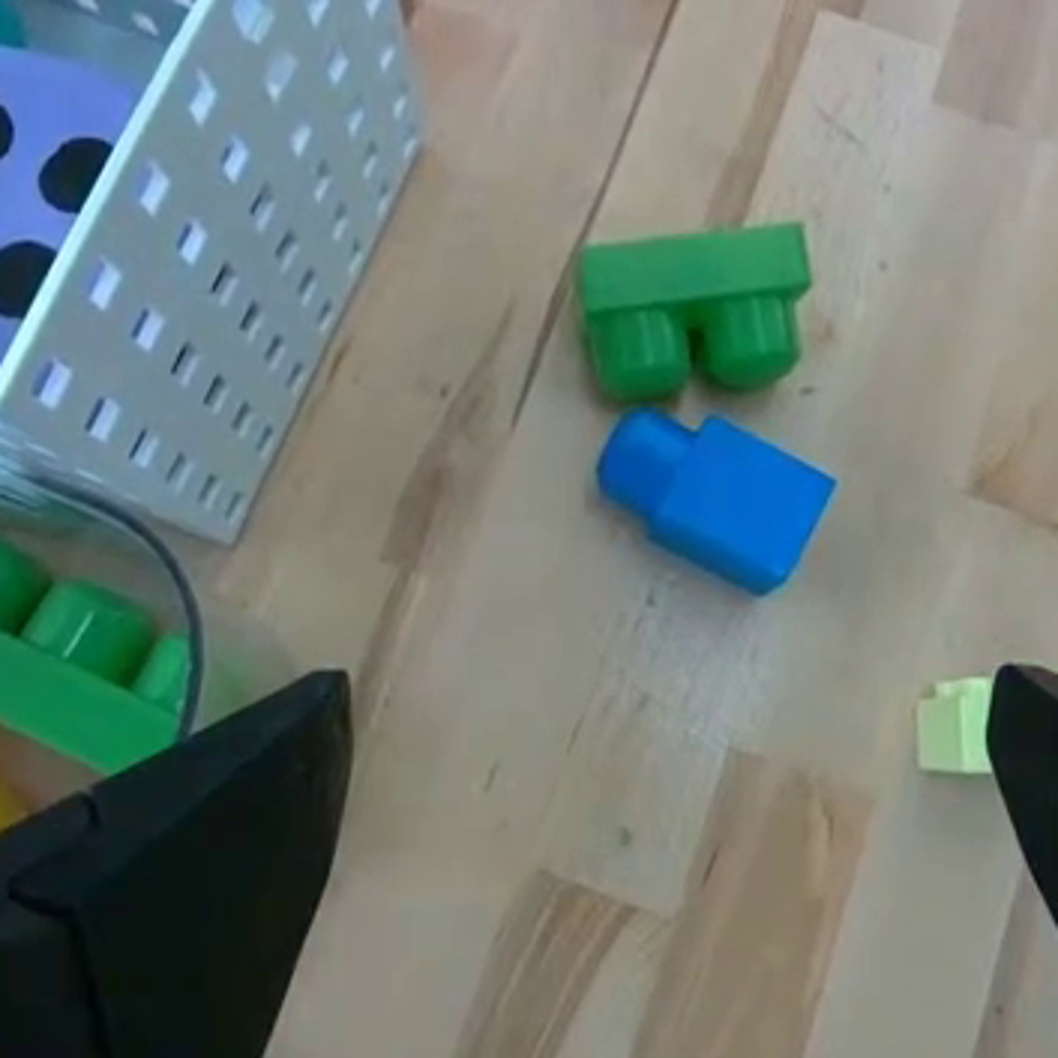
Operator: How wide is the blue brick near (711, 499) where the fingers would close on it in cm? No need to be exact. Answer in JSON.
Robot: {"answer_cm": 4}
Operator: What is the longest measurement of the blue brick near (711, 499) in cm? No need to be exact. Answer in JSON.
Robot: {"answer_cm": 6}
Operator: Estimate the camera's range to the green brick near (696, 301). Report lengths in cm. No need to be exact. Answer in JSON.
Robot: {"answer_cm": 26}
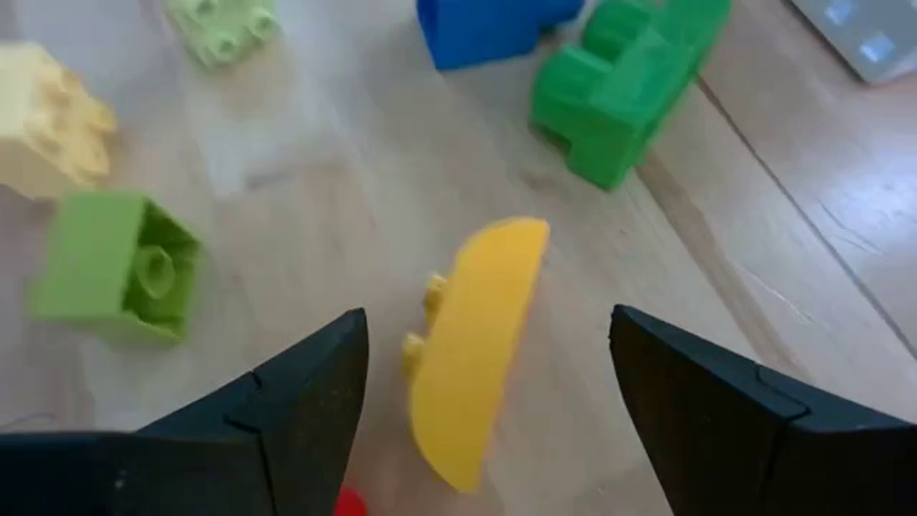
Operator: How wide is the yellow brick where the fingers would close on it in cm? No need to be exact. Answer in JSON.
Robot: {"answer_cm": 2}
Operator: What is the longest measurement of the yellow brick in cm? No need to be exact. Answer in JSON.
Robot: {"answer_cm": 6}
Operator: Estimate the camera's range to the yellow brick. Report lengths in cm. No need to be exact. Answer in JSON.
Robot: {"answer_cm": 10}
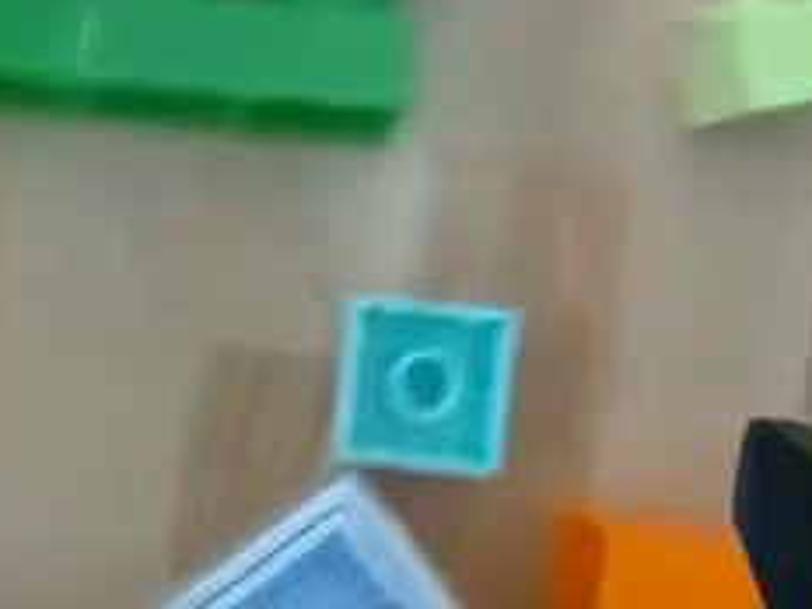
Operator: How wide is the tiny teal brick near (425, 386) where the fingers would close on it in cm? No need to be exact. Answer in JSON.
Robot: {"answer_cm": 3}
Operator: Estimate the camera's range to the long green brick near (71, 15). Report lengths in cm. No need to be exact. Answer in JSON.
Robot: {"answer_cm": 21}
